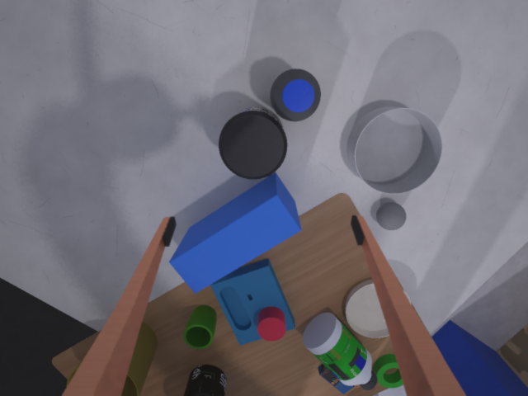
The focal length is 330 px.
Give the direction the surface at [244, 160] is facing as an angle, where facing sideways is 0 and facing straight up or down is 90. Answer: approx. 90 deg
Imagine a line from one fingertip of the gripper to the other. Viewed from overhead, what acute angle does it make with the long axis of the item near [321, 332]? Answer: approx. 49 deg
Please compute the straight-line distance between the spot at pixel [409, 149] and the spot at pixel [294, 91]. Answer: approx. 8.9 inches
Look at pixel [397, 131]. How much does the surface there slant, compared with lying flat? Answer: approx. 0 deg
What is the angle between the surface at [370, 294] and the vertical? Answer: approx. 90 deg
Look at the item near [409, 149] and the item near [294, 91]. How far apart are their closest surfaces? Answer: approx. 2.7 inches
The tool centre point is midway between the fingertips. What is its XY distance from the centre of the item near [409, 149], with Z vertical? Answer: approx. 6.4 inches
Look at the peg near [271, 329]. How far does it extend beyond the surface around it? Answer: approx. 1.0 inches
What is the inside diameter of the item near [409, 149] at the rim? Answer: approx. 4.2 inches
